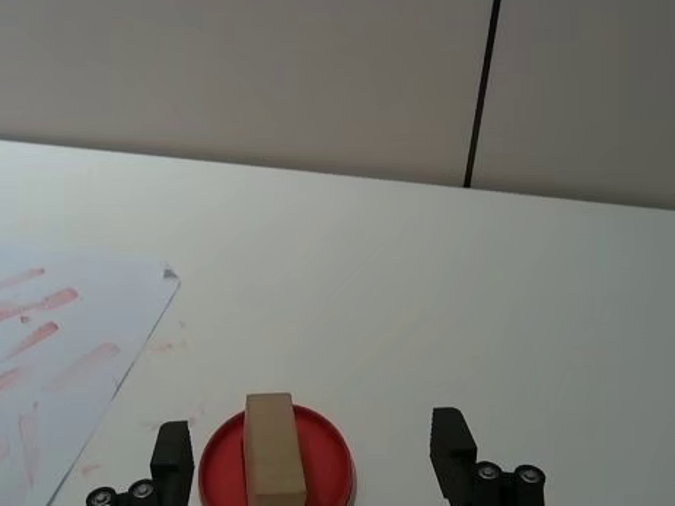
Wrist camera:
The point at (656, 465) or the point at (245, 465): which one is nearer the camera?
=> The point at (245, 465).
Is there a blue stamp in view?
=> No.
From the camera's viewpoint, is the point at (532, 449) closer in than the point at (354, 350)?
=> Yes.
